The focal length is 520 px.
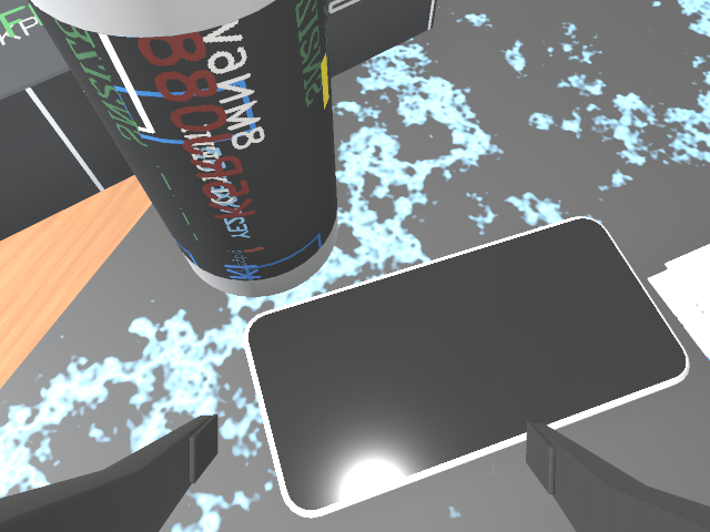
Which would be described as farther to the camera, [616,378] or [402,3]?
[402,3]

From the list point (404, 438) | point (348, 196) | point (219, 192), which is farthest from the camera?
point (348, 196)

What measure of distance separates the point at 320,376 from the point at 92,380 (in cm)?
8.3

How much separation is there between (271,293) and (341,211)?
4.7 centimetres

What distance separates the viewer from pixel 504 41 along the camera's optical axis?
26.9cm

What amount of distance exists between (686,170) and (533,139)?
0.221 feet

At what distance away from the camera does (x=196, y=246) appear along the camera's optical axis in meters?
0.172

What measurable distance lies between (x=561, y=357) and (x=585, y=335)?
0.013m

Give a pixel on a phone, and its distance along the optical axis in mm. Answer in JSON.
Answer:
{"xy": [453, 361], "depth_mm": 183}

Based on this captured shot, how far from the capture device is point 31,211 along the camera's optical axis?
0.693ft

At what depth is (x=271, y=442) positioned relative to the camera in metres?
0.171

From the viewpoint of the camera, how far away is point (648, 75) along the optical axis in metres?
0.258

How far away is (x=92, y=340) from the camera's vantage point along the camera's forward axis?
19.5 cm

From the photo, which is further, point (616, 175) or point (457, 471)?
point (616, 175)

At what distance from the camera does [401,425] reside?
17.3 centimetres

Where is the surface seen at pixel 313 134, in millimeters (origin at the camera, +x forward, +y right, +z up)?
(143, -11, 36)

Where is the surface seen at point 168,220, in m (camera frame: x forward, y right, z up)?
(0.166, -0.059, 0.015)

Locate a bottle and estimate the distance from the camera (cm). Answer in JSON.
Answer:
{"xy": [217, 124], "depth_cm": 11.9}

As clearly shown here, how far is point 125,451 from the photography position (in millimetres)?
177
